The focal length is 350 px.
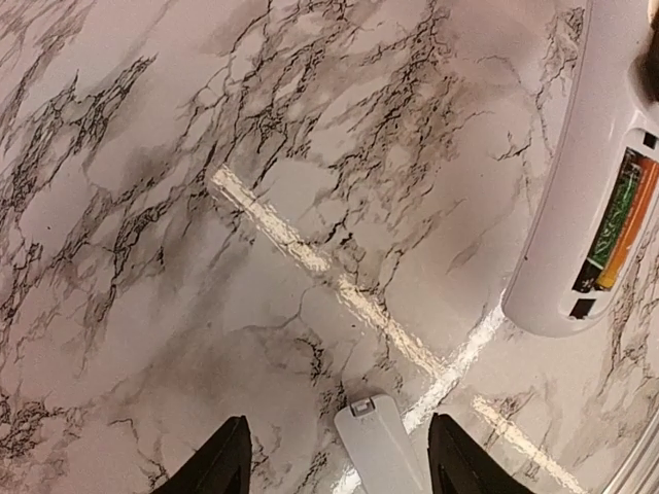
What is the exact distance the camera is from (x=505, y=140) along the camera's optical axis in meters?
0.159

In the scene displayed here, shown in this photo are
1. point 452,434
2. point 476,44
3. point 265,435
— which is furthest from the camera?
point 476,44

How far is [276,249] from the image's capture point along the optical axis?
0.148m

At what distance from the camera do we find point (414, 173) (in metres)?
0.155

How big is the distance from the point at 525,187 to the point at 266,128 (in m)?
0.132

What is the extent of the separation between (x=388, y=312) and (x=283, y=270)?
0.049 m

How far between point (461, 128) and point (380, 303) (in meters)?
0.095

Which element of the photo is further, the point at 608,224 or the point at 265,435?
the point at 265,435

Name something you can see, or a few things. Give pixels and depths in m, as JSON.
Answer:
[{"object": "flat white cover plate", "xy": [383, 452], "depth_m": 0.141}, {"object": "remote", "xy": [592, 154], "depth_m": 0.071}]

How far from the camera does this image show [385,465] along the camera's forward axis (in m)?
0.141

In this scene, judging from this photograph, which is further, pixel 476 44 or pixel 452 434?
pixel 476 44

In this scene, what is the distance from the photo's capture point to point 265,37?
0.522ft

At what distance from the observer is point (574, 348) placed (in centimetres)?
15.0

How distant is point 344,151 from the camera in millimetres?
154

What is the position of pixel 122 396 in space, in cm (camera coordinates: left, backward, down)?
(10.4, -13.8, 6.9)

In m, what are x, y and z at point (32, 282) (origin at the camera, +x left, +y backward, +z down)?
(0.167, -0.140, 0.015)

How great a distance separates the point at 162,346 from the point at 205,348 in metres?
0.022

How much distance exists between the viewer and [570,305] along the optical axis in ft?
0.297
